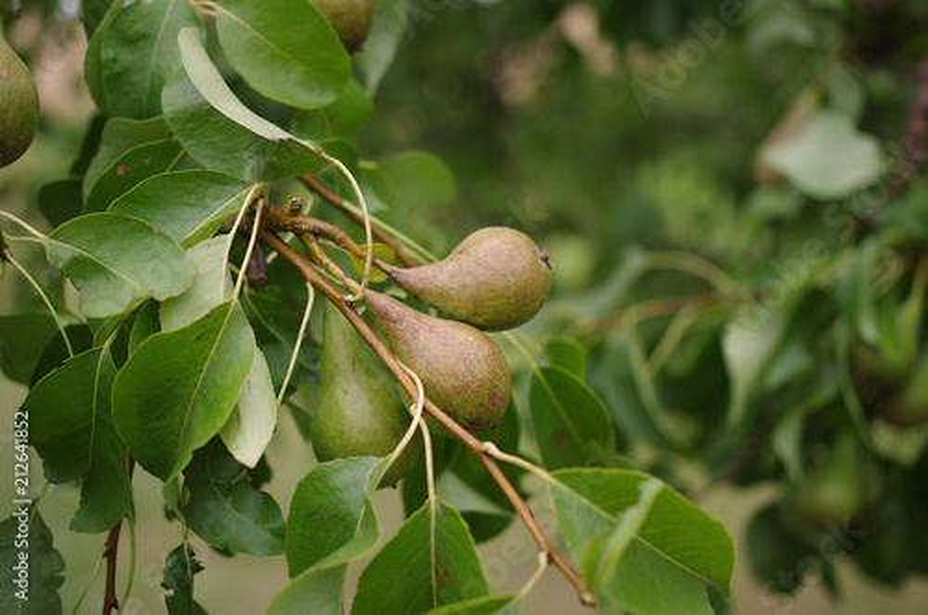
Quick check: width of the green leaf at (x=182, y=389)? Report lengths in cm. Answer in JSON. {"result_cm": 3.8}
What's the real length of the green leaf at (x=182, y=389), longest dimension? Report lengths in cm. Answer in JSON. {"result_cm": 6.2}
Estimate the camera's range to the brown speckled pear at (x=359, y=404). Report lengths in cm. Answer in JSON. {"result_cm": 46.7}
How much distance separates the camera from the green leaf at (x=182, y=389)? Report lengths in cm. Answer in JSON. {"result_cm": 44.8}
